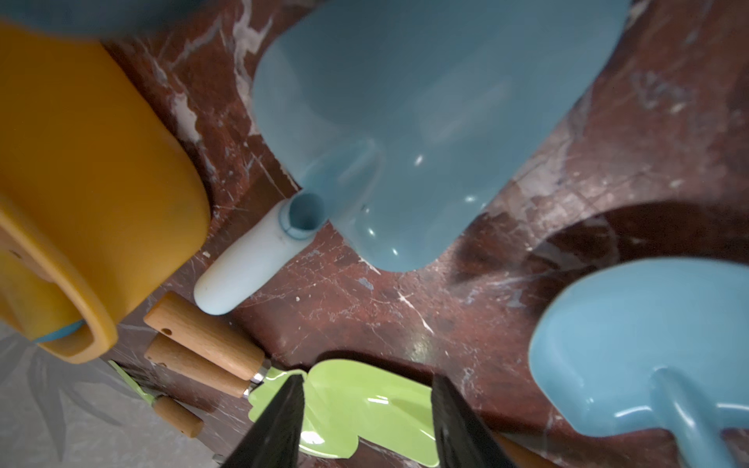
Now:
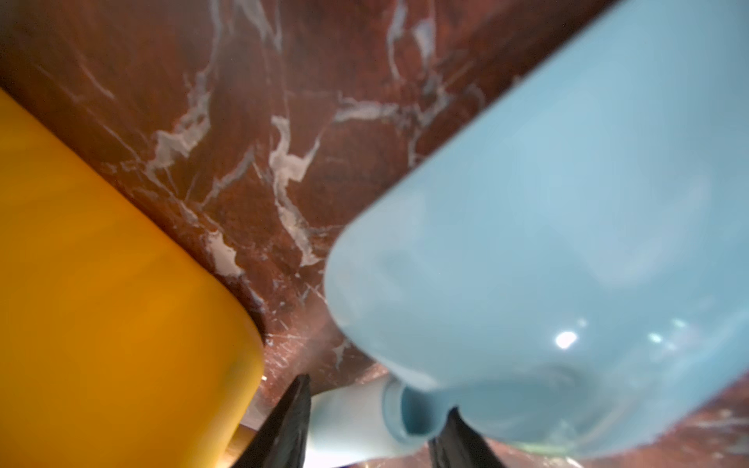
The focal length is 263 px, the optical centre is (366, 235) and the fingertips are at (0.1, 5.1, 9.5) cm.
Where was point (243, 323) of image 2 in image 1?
[195, 180]
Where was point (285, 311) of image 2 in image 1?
[233, 180]
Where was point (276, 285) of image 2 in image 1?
[228, 153]
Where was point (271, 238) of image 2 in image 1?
[227, 105]
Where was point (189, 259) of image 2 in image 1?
[154, 115]
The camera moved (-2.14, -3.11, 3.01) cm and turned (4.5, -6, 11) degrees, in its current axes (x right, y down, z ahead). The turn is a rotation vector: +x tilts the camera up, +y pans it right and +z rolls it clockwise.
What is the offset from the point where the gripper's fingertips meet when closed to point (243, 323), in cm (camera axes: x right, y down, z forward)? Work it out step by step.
In image 1: (195, 180)
Lens distortion: small, but non-square pixels can throw off triangulation
Estimated depth ≈ 10.3 cm
Right of the camera ≈ -4.8 cm
Down from the camera ≈ 3.2 cm
Offset = (right, down, depth) - fingertips = (-4.8, 3.2, 10.3) - (0.1, 5.1, 9.5) = (-4.9, -1.9, 0.8) cm
Would closing now pinch that exact spot? maybe
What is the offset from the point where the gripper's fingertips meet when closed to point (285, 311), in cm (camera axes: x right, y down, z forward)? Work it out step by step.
In image 1: (233, 180)
Lens distortion: small, but non-square pixels can throw off triangulation
Estimated depth ≈ 10.6 cm
Right of the camera ≈ -3.3 cm
Down from the camera ≈ 2.9 cm
Offset = (right, down, depth) - fingertips = (-3.3, 2.9, 10.6) - (0.1, 5.1, 9.5) = (-3.4, -2.2, 1.1) cm
Would closing now pinch that exact spot? no
